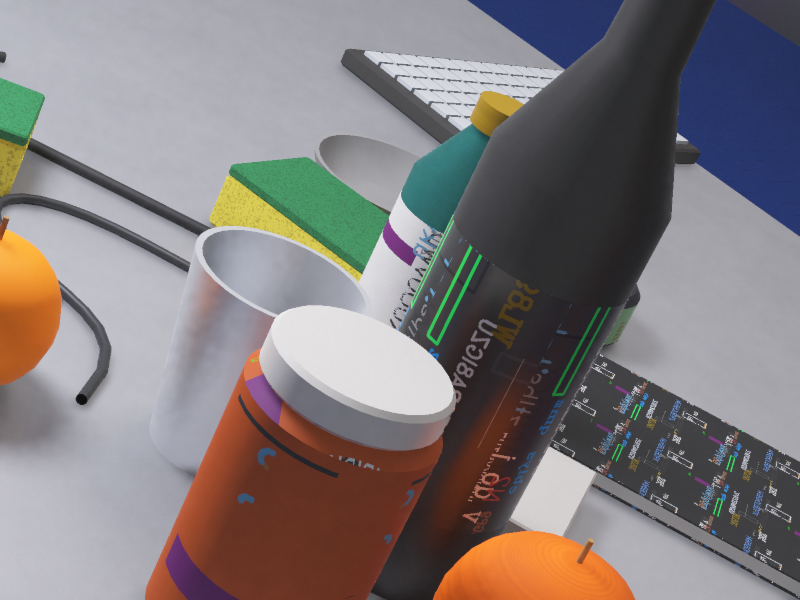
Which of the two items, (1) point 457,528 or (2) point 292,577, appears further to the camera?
(1) point 457,528

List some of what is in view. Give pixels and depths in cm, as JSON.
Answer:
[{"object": "jar", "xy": [310, 465], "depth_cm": 58.7}]

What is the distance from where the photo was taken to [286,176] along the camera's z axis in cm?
96.6

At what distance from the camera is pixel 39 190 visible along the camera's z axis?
913mm

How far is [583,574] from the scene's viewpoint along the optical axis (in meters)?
0.648

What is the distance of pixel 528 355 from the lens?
0.673m

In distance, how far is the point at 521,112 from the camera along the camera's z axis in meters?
0.671

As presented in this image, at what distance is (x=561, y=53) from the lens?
433.4 cm

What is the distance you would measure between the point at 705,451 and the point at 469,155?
230mm

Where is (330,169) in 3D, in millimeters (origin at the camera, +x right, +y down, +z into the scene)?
(-42, -79, 1074)

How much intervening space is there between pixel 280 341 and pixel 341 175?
19.50 inches

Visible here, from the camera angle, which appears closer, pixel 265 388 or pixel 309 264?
pixel 265 388

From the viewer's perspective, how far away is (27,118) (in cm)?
89.3

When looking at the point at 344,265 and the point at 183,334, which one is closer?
the point at 183,334

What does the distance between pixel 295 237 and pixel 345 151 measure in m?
0.172

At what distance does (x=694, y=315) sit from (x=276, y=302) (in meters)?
0.449

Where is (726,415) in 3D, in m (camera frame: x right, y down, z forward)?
(0.189, 0.067, 1.030)

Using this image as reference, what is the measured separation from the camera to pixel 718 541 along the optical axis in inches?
34.40
